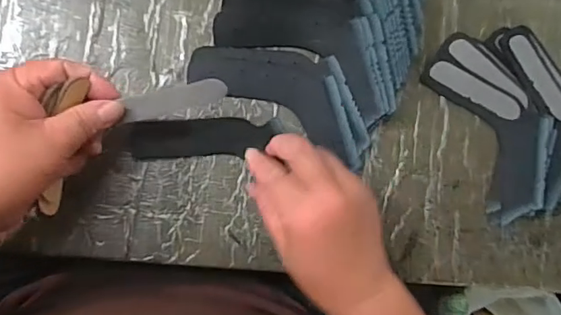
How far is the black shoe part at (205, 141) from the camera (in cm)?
38.9
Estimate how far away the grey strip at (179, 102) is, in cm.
33.4
